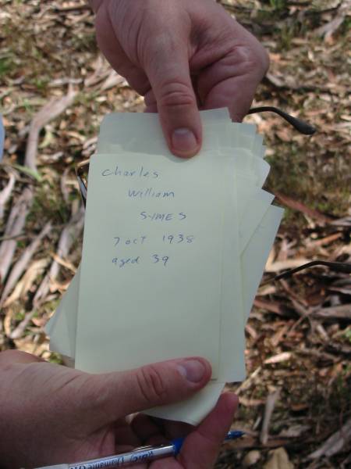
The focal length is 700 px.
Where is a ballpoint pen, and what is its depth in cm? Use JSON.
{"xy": [136, 455], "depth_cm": 37.7}
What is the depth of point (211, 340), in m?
0.392
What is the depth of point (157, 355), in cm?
39.2
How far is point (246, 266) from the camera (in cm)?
40.3
